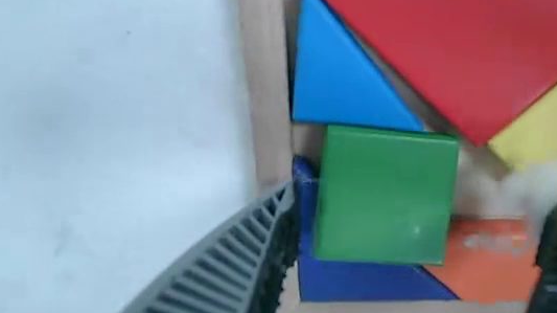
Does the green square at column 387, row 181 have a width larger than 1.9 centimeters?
yes
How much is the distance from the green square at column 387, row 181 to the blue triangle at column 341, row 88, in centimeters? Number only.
3
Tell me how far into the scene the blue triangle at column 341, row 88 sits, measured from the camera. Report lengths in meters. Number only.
0.12
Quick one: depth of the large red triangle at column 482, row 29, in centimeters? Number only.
12
